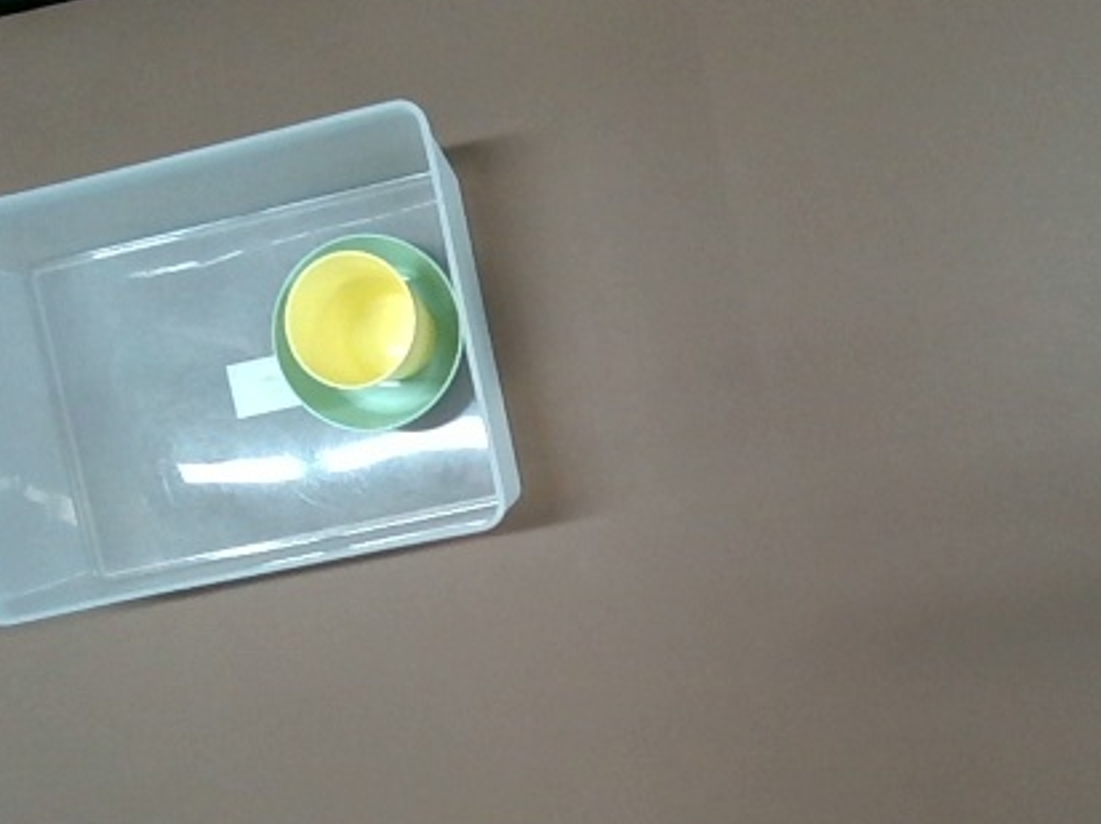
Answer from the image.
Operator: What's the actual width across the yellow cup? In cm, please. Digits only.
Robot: 7.5
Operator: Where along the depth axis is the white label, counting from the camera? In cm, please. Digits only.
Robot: 68.5
